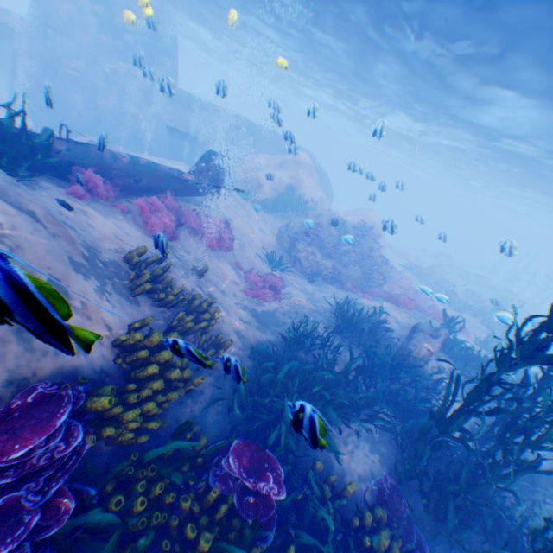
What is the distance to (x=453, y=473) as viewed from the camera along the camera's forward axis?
6062 millimetres

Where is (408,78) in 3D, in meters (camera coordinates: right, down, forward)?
(8.68, -13.07, 18.22)

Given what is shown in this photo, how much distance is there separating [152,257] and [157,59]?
25014 mm

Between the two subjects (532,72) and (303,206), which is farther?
(303,206)

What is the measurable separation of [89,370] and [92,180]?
19.0ft

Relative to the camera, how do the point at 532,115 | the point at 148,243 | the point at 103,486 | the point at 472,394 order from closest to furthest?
the point at 103,486 → the point at 472,394 → the point at 148,243 → the point at 532,115

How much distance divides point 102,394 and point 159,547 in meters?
2.30

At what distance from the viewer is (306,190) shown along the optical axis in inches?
879

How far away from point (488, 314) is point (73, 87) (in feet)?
118

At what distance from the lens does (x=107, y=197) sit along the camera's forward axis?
7934mm

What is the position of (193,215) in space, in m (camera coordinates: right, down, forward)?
(-3.34, -2.44, 11.08)

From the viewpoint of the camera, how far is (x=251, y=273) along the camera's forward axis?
12.0 meters

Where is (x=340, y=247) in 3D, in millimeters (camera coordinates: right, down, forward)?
(4231, -1929, 18422)

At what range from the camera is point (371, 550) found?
4.76m

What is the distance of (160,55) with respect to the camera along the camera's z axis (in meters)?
23.0

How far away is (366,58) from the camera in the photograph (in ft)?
59.7

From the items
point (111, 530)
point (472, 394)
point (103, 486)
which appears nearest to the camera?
point (111, 530)

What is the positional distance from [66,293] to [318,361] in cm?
608

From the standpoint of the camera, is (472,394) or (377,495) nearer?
(472,394)

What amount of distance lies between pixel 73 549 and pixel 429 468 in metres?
6.76

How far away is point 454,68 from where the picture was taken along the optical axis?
48.3 feet

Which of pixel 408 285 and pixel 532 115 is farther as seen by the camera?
pixel 408 285

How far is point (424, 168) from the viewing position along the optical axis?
48594 millimetres
